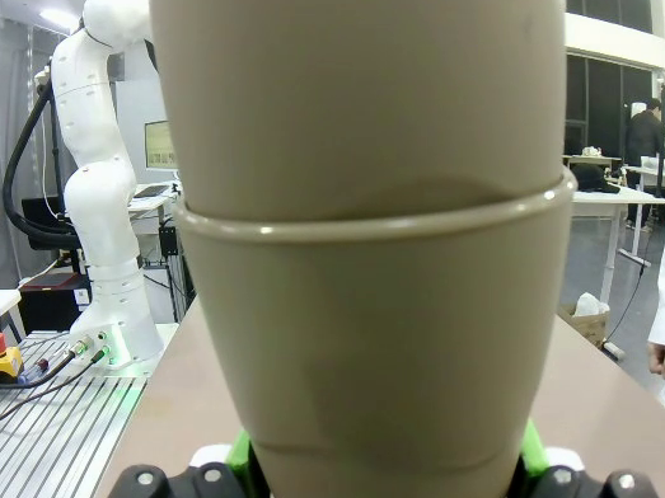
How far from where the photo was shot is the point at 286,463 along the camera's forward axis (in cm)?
8.0

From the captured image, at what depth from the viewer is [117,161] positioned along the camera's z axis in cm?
80.2

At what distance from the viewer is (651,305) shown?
262.5 cm

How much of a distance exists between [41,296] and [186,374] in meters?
1.985

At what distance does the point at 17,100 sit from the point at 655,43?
7.921m

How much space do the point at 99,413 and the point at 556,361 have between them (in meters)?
0.726

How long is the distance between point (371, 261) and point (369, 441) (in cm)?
3.3

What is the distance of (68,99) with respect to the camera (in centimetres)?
72.6

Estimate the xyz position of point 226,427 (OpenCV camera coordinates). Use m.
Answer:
(-0.114, 0.189, 0.450)

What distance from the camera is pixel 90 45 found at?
0.717 meters

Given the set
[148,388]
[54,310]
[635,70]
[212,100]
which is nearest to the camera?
[212,100]

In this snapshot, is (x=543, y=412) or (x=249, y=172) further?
(x=543, y=412)

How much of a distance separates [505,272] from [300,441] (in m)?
0.045

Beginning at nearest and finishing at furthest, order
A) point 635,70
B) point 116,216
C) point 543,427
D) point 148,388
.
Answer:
point 543,427 < point 148,388 < point 116,216 < point 635,70

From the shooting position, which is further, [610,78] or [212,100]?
[610,78]

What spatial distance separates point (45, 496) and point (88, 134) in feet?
2.051

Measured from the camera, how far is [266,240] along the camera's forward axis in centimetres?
6.0

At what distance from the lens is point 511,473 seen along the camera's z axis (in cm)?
8.7

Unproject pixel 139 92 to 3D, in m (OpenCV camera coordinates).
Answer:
(-2.268, -1.839, 4.796)

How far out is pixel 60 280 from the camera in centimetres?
218.7

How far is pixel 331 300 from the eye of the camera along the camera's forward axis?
0.061m

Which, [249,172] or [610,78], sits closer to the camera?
[249,172]

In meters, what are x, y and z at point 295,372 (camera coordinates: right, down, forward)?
(-0.006, 0.019, 0.068)
